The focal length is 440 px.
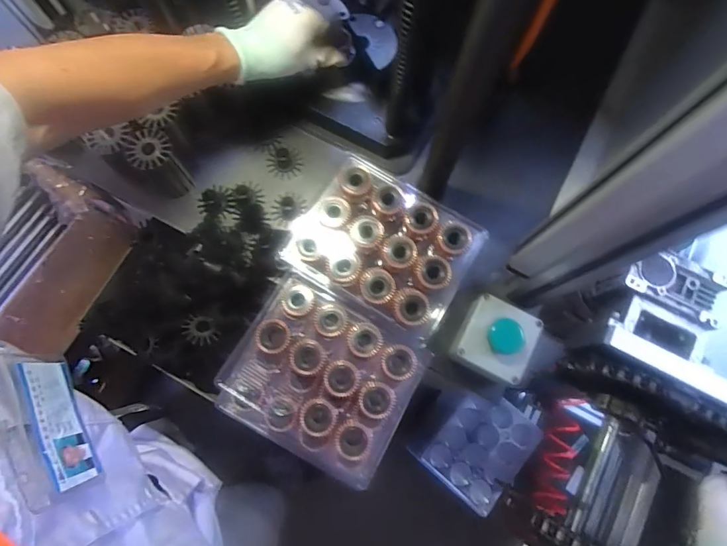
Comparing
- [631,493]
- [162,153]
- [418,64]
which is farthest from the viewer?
[631,493]

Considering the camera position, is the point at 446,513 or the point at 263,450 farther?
the point at 446,513

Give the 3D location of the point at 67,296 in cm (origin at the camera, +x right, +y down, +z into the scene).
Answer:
(-38.5, 3.1, 56.7)

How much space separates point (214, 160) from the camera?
0.604 meters

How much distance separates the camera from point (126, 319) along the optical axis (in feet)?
1.816

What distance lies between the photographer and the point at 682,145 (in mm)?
231

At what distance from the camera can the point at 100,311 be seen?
0.577m

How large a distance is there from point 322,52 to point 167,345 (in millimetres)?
402

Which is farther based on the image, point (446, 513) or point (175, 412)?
point (446, 513)

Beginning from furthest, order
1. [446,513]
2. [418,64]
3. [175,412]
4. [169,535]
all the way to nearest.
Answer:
[446,513]
[175,412]
[418,64]
[169,535]

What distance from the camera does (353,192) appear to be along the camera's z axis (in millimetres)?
510

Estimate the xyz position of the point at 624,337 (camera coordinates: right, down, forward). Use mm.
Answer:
(312, 77, 521)

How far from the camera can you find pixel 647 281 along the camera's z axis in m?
0.546

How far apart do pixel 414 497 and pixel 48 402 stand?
1.298 meters

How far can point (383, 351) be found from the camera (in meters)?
0.481

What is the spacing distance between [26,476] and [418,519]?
1.321m

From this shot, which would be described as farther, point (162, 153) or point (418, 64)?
point (418, 64)

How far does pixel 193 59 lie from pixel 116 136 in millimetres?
163

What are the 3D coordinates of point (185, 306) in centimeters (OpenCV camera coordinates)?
(-22.3, 4.2, 54.5)

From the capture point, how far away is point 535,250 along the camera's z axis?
0.425 meters

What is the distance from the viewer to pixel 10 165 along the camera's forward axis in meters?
0.310

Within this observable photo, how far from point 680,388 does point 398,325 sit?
31.3 centimetres

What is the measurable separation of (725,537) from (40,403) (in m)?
0.535
